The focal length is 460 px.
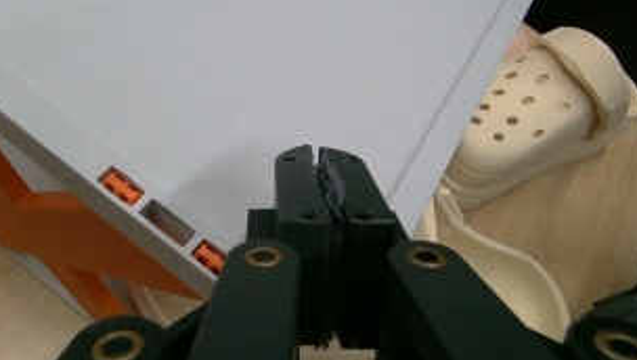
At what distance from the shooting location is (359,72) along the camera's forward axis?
0.475 feet

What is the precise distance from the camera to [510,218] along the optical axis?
1.243ft

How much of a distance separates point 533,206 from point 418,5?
0.276 metres

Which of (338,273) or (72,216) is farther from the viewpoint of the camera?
(72,216)

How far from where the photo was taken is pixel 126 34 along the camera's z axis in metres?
0.119

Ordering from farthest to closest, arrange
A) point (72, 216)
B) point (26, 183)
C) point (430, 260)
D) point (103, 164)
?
1. point (26, 183)
2. point (72, 216)
3. point (103, 164)
4. point (430, 260)

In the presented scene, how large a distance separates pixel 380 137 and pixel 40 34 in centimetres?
9.6

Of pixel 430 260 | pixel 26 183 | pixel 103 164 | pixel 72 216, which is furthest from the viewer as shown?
pixel 26 183

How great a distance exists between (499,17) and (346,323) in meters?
0.151

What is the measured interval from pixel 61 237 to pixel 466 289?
0.427 feet

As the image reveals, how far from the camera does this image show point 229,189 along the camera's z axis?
109 millimetres

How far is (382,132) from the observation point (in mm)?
136

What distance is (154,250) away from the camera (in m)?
0.100

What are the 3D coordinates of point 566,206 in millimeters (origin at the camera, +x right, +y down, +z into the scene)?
(210, 22, 410)

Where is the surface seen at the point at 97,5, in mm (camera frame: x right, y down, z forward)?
(-62, -49, 120)

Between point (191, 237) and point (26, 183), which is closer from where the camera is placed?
point (191, 237)

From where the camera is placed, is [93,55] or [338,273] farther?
[93,55]

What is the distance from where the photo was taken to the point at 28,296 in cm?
22.5

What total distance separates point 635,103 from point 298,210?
0.453 m

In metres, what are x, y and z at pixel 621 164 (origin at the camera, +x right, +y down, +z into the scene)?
(0.289, -0.015, 0.469)

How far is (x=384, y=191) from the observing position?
0.413 feet

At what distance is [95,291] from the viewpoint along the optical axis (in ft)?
0.609

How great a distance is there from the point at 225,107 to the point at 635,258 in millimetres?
416
